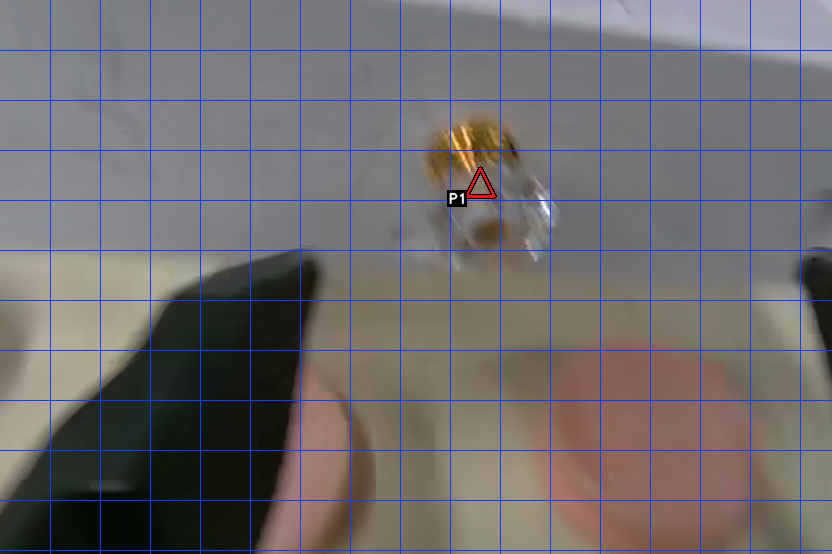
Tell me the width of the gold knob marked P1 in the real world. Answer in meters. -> A gripper closing on the gold knob marked P1 needs an opening of about 0.016 m.
